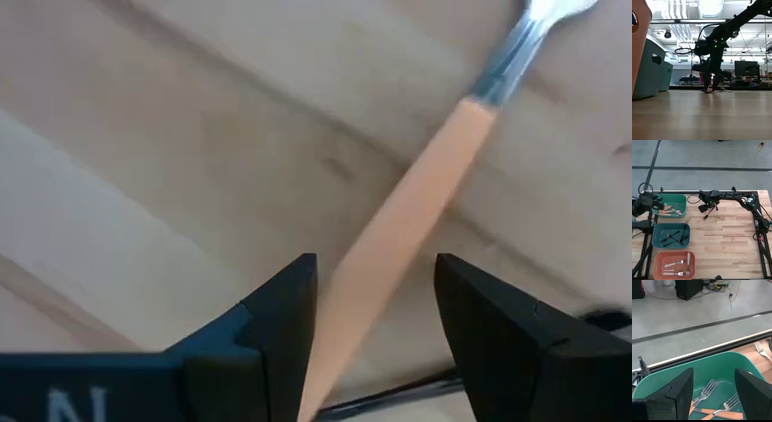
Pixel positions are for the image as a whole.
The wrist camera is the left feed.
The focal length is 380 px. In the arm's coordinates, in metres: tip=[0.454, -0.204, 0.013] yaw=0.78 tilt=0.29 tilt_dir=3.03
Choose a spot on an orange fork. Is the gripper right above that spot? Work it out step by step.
Orange fork: at (412, 223)
Spot straight below the gripper: (386, 276)
Offset right in the image ≈ 0.006 m
Offset up in the image ≈ 0.016 m
Image right, in the arm's axes = (cos(yaw), sin(yaw)) = (cos(0.78), sin(0.78)) = (0.711, 0.703)
Image up, in the arm's axes = (-sin(yaw), cos(yaw)) = (-0.703, 0.711)
Move = offset right × image right + offset up × image up = 0.006 × (0.711, 0.703) + 0.016 × (-0.703, 0.711) = (-0.007, 0.016) m
Target = tip + move = (0.454, -0.204) + (-0.007, 0.016) = (0.447, -0.188) m
Distance to move = √((-0.007)² + 0.016²) = 0.017 m
Lined up (within 0.02 m)? 0.017 < 0.02, so yes
